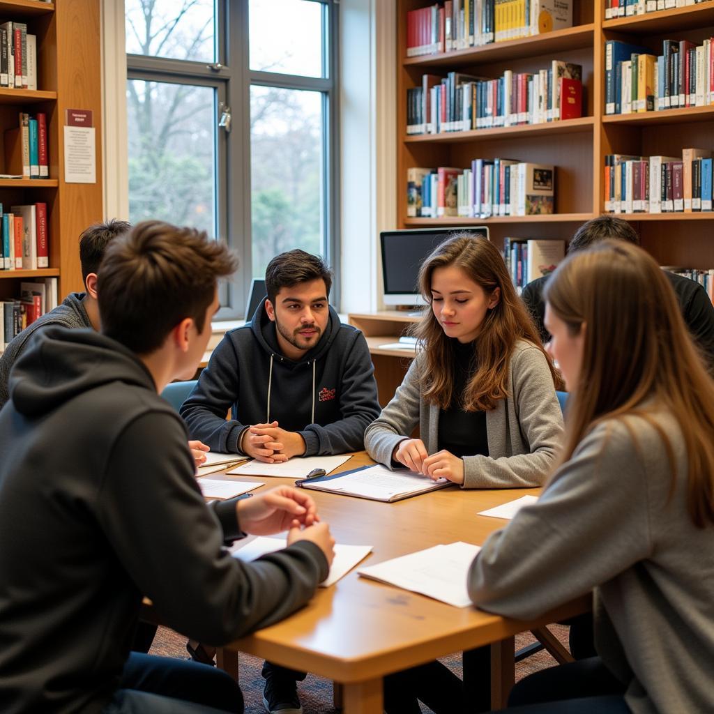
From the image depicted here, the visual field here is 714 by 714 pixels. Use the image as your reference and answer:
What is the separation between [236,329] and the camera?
8.71ft

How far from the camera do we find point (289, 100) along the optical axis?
500 centimetres

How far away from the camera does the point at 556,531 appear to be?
1239 millimetres

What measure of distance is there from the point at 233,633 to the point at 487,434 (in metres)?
1.13

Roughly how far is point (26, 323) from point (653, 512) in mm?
3198

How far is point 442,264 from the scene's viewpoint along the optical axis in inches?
88.7

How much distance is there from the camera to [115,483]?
3.83ft

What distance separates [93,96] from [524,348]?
96.6 inches

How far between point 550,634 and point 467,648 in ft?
3.67

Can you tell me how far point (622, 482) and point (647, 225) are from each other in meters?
3.23

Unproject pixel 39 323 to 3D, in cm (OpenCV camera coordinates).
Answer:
(-82, -9, 240)

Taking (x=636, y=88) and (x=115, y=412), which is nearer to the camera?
(x=115, y=412)

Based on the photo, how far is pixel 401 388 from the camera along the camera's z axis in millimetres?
2404

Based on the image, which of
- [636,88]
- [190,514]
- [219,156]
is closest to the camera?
[190,514]

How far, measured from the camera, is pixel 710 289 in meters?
3.80

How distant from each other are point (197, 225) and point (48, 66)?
3.78ft

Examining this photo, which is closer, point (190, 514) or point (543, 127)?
point (190, 514)

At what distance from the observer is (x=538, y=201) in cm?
448

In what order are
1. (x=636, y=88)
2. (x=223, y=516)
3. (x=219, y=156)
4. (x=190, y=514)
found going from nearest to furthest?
(x=190, y=514), (x=223, y=516), (x=636, y=88), (x=219, y=156)

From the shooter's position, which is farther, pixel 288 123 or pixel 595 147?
pixel 288 123

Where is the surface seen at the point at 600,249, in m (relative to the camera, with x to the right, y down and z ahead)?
(0.35, -0.15, 1.33)

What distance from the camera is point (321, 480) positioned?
204 cm

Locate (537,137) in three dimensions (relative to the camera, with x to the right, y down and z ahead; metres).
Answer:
(0.90, -1.09, 4.64)
